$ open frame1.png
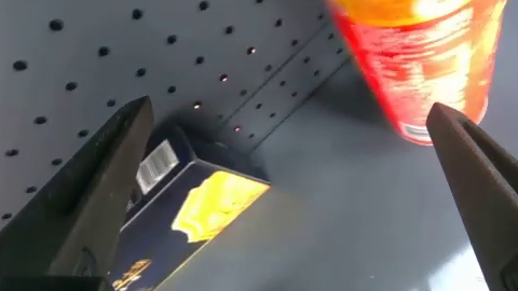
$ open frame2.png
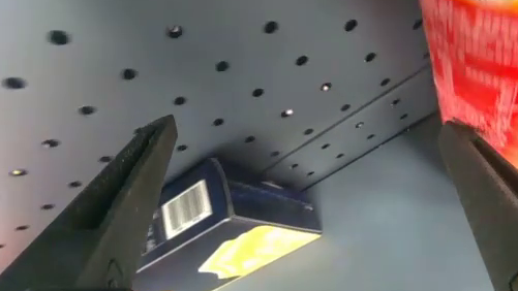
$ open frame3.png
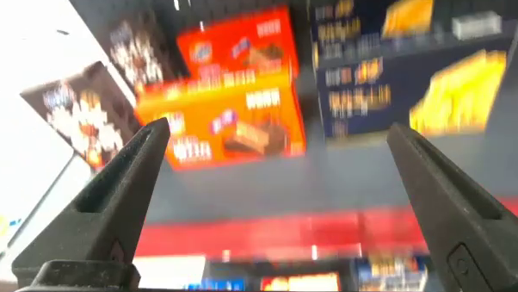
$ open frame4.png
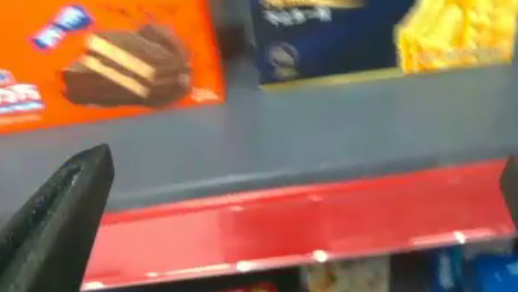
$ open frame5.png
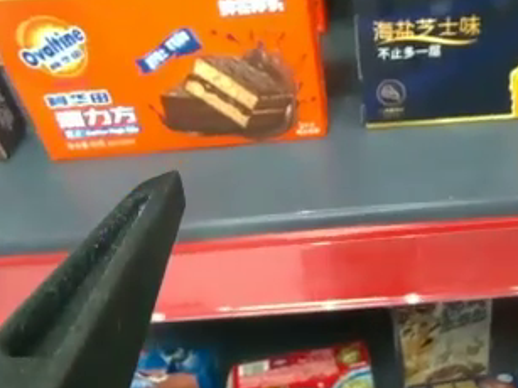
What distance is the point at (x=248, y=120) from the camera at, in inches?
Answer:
13.2in.
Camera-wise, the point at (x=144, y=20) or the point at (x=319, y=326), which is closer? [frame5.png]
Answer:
The point at (x=144, y=20).
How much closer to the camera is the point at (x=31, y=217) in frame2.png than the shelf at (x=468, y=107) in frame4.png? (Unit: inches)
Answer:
4.0in.
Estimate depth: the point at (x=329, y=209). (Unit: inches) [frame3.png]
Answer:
10.6in.
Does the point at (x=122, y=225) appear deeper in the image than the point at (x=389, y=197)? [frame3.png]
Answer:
No.
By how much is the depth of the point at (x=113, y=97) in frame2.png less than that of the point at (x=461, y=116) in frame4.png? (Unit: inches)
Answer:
5.9in.
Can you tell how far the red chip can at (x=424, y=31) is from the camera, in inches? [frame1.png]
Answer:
4.5in.
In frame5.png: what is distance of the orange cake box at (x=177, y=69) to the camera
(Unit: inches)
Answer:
12.6in.
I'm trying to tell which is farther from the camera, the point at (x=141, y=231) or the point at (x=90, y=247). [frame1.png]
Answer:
The point at (x=141, y=231).
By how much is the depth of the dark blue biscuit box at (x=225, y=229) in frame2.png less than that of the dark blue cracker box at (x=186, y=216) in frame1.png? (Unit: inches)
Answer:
3.1in.
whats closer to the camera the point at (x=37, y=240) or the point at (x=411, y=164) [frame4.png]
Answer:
The point at (x=37, y=240).
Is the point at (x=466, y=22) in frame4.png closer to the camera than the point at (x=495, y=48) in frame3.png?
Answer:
No.
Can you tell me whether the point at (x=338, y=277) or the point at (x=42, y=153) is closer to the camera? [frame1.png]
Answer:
The point at (x=42, y=153).
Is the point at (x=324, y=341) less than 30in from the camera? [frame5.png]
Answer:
Yes.
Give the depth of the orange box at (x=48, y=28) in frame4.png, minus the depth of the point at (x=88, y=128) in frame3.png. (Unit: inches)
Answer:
-2.1in.
